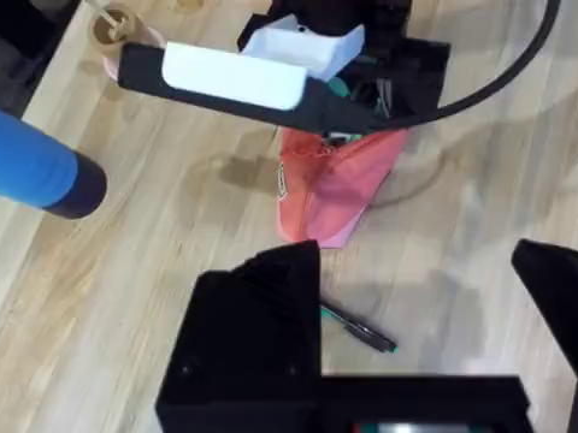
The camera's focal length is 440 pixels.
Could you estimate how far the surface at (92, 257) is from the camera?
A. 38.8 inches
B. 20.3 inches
B.
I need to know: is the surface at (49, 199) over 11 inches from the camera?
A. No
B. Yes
B.
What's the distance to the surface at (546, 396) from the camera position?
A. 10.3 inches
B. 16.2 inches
B.
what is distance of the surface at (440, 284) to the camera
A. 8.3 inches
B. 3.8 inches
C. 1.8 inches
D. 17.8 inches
D.
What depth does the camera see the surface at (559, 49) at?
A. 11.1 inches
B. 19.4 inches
B.
